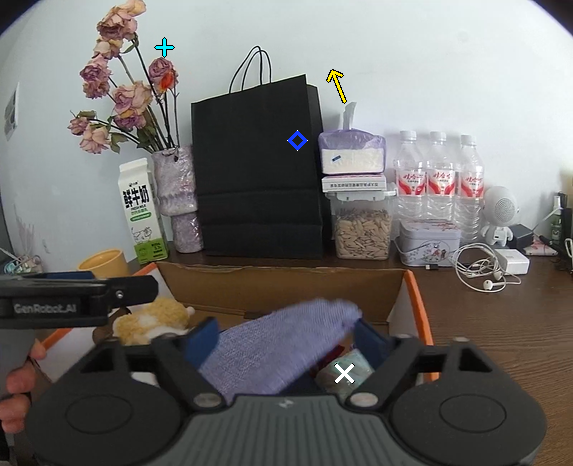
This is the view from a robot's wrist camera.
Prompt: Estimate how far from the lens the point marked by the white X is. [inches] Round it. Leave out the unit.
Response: 6

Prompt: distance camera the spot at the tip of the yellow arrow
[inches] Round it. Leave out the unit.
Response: 17

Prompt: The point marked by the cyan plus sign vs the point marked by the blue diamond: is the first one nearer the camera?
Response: No.

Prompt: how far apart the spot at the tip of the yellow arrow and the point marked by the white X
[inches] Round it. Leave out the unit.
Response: 21

